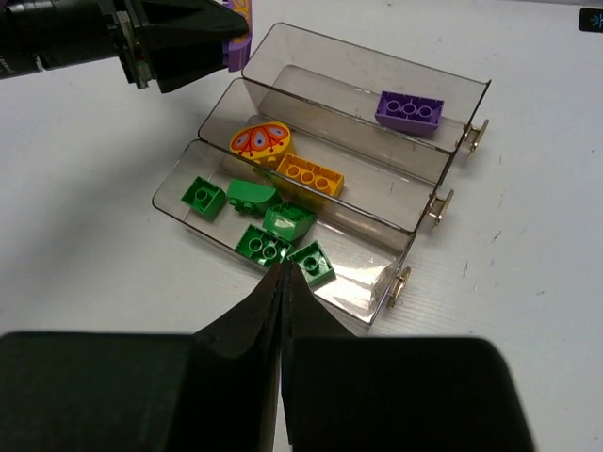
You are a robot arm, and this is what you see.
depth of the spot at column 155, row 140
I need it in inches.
17.2 inches
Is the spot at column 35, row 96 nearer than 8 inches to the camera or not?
No
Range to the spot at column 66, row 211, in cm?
42.6 centimeters
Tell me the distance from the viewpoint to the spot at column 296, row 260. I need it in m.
0.345 meters
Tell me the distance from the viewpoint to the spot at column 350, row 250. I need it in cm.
35.6 centimeters
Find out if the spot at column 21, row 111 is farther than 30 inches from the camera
No
